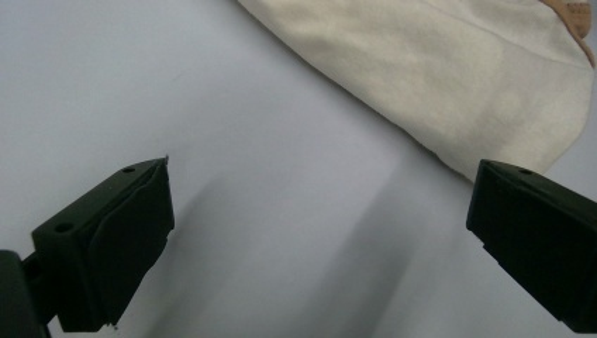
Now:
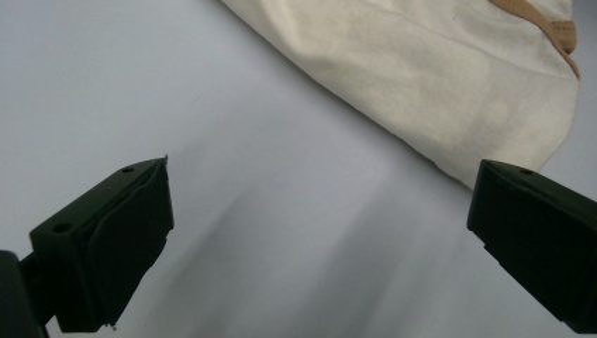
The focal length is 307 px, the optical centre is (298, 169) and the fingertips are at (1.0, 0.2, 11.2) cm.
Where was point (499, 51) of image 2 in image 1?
[510, 35]
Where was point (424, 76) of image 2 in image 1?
[430, 61]
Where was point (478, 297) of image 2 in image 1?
[478, 297]
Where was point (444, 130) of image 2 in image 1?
[449, 121]
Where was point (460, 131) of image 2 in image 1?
[466, 123]
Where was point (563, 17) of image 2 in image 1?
[579, 0]
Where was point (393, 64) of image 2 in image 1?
[396, 46]
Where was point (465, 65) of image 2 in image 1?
[476, 49]
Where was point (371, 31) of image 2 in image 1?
[372, 7]
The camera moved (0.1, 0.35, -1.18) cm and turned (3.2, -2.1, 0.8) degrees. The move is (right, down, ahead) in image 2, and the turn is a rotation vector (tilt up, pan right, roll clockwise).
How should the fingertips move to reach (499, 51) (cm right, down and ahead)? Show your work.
In image 1: (510, 35)
Lens distortion: small
Without the rotation = (510, 35) rotated by (-3.2, 2.1, -0.8) degrees = (520, 49)
Shift in x = 520 - 499 = 21 px
Pixels from centre = 520 - 298 = 222 px
Depth = (focal length * move right - pixels from centre * move ahead) / shift = (307 * 0.1 - 222 * (-1.18)) / 21 = (30.7 - (-261.96)) / 21 = 292.66 / 21 = 13.9 cm
Right of the camera = (x - centre x) * depth / focal length = (499 - 298) * 13.9 / 307 = 9.1 cm
Down from the camera = (y - centre y) * depth / focal length = (51 - 169) * 13.9 / 307 = -5.3 cm
From the fingertips = (right, down, depth) - fingertips = (9.1, -5.3, 13.9) - (1.0, 0.2, 11.2) = (8.1, -5.5, 2.7) cm
Between the fingers? no
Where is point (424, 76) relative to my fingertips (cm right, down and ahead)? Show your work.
In image 1: (430, 61)
Lens distortion: small
Without the rotation = (430, 61) rotated by (-3.2, 2.1, -0.8) degrees = (440, 76)
Shift in x = 440 - 424 = 16 px
Pixels from centre = 440 - 298 = 142 px
Depth = (focal length * move right - pixels from centre * move ahead) / shift = (307 * 0.1 - 142 * (-1.18)) / 16 = (30.7 - (-167.56)) / 16 = 198.26 / 16 = 12.4 cm
Right of the camera = (x - centre x) * depth / focal length = (424 - 298) * 12.4 / 307 = 5.1 cm
Down from the camera = (y - centre y) * depth / focal length = (76 - 169) * 12.4 / 307 = -3.8 cm
From the fingertips = (right, down, depth) - fingertips = (5.1, -3.8, 12.4) - (1.0, 0.2, 11.2) = (4.1, -4.0, 1.2) cm
Between the fingers? no
